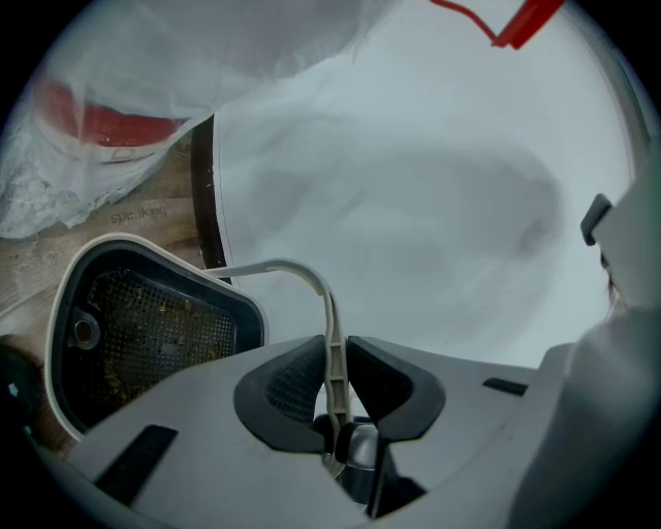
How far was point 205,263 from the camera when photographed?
0.343 meters

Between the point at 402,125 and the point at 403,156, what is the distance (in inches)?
2.58

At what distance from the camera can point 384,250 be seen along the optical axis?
302 millimetres

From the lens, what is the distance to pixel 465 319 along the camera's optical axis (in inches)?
13.47

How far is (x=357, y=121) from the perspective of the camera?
228mm

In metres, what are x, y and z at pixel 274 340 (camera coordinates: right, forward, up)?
(-0.152, 0.381, -0.207)

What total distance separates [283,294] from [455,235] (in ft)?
1.334

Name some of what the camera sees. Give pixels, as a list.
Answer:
- thin white handle (331, 309)

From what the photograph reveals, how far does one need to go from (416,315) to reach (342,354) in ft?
1.050

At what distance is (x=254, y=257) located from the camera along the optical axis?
32.2 cm

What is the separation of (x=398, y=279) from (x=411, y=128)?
31.0 centimetres

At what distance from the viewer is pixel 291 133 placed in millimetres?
241

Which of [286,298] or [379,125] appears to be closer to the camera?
[379,125]

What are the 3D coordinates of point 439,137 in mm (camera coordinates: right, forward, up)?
(217, 222, 252)

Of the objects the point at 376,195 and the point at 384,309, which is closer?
the point at 376,195

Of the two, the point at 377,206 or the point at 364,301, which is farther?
the point at 364,301

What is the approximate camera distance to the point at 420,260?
303 mm

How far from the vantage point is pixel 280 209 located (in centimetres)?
28.9
